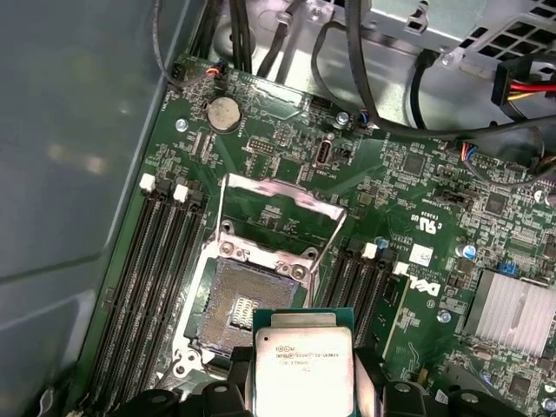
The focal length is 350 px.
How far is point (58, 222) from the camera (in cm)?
15.3
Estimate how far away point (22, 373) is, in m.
0.17
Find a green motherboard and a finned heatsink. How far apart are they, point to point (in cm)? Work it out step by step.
Green motherboard: pixel (415, 208), depth ≈ 21.7 cm
Finned heatsink: pixel (512, 310), depth ≈ 20.6 cm
Difference across the image ≈ 8.3 cm
Depth difference = 21.7 − 20.6 = 1.1 cm
Straight-line distance = √(difference across the image² + depth difference²) = √(8.3² + 1.1²) = 8.4 cm
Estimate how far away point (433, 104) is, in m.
0.23
